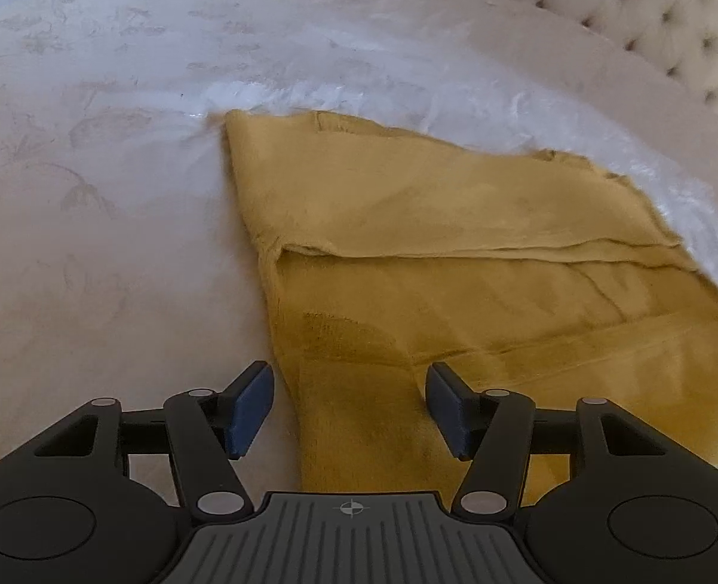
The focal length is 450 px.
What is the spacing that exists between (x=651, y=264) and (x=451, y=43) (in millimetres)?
548

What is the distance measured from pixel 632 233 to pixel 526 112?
0.24m

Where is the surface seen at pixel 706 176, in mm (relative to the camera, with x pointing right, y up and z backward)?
(597, 187, -558)

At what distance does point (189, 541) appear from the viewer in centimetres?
5.4

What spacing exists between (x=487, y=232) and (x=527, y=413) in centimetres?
16.8

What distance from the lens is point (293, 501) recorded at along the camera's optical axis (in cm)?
6.3

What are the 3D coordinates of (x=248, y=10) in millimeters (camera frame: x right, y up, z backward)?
(-151, 384, -501)

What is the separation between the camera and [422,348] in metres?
0.17

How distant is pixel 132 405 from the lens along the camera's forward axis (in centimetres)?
12.0

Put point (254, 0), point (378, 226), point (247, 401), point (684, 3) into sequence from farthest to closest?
point (684, 3)
point (254, 0)
point (378, 226)
point (247, 401)

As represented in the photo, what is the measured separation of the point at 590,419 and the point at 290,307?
11.6 centimetres

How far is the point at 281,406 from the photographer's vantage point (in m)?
0.14

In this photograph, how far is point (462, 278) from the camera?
20.9cm

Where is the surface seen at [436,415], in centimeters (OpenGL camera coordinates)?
(2.4, -3.8, -13.0)

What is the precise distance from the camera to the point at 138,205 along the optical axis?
18.7 centimetres

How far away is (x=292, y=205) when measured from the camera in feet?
0.70

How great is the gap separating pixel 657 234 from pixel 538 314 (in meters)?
0.23

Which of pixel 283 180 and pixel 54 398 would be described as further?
pixel 283 180

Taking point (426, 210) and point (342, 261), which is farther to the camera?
point (426, 210)

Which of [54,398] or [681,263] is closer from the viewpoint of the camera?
[54,398]

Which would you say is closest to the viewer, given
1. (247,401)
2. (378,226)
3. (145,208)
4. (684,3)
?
(247,401)

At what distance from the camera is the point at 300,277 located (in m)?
0.18

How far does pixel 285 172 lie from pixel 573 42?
931mm
